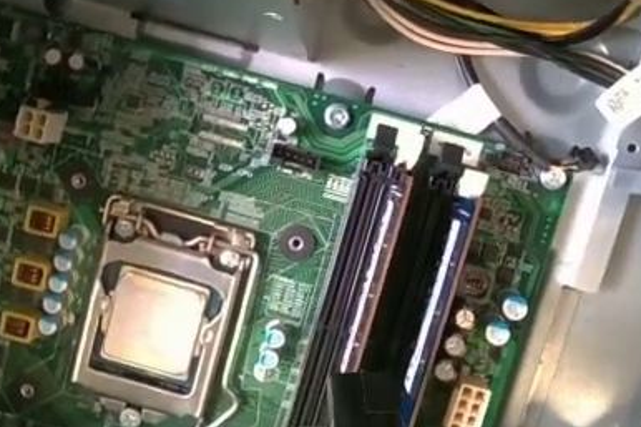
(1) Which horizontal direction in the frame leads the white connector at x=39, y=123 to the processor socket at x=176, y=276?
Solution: right
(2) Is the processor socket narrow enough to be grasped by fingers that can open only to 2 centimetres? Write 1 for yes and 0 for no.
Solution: 0
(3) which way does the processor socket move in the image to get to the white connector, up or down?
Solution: up
